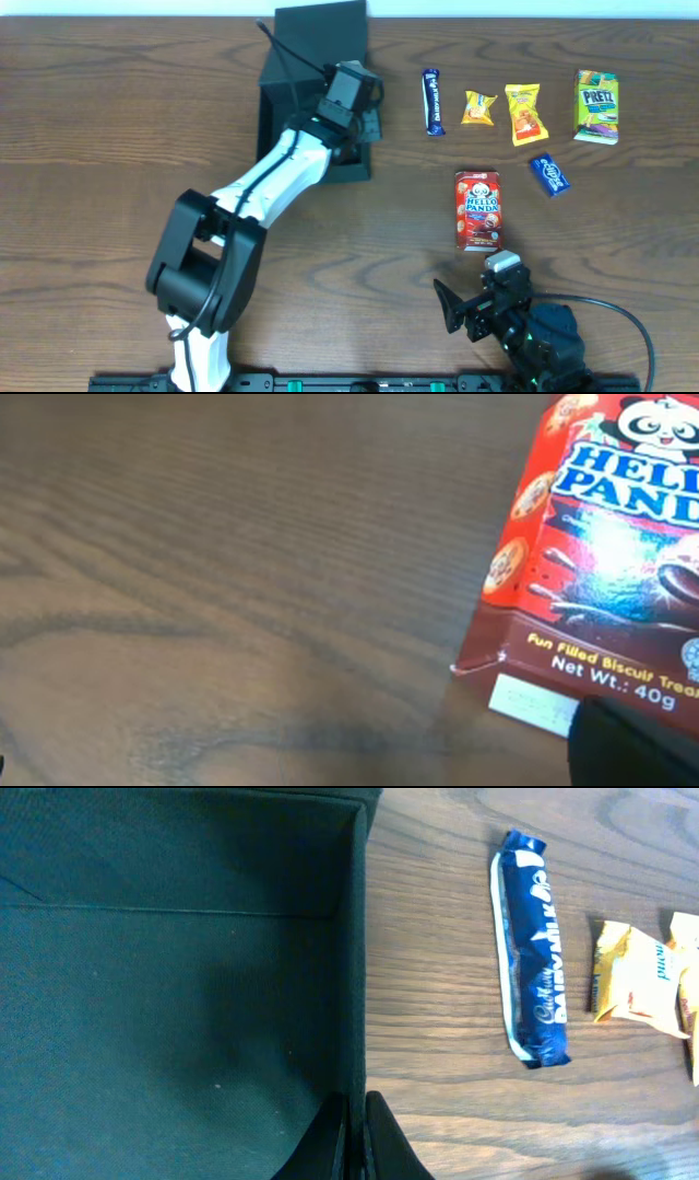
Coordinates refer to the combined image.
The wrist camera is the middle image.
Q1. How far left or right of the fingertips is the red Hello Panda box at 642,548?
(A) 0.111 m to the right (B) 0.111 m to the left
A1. A

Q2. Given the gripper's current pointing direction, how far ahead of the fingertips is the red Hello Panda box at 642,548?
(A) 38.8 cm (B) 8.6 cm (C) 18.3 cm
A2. B

